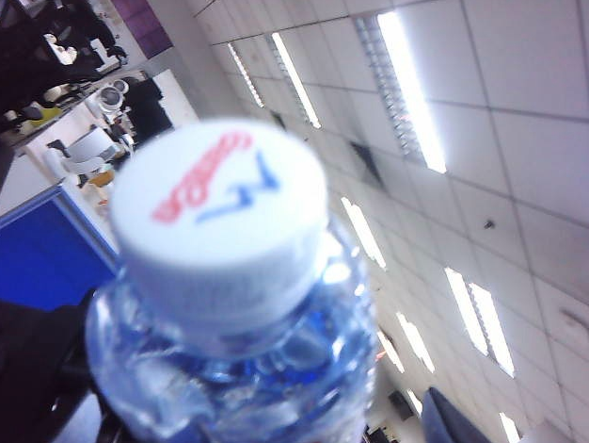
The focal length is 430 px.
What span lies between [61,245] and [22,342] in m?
0.44

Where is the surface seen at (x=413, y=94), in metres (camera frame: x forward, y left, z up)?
(2.897, -0.807, 0.858)

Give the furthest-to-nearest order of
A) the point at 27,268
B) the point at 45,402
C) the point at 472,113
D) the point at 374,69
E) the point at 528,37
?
the point at 374,69 > the point at 472,113 > the point at 528,37 > the point at 27,268 > the point at 45,402

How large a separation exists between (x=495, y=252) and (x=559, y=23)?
171.0cm

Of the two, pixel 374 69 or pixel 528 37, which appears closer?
pixel 528 37

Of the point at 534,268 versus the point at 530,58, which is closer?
the point at 530,58

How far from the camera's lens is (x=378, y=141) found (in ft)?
12.32

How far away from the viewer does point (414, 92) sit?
2.88 meters

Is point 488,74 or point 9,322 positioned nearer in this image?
point 9,322

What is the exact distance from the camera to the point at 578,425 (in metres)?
3.28

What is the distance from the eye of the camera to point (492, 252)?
3.05m

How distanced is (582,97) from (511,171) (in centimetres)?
68.9

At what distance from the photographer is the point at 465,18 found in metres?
2.13

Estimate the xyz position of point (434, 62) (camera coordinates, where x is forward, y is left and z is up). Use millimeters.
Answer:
(2532, -827, 939)

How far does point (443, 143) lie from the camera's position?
2.88 metres

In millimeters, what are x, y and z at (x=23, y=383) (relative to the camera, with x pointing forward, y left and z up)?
(135, 84, -50)

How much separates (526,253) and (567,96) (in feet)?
3.87

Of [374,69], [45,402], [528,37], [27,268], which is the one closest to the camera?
[45,402]

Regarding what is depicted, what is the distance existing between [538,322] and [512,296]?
0.792 feet

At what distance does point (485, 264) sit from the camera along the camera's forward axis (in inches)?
128.01

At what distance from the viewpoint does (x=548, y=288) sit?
8.891 feet

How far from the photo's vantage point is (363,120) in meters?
3.79

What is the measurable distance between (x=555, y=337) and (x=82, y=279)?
3229mm
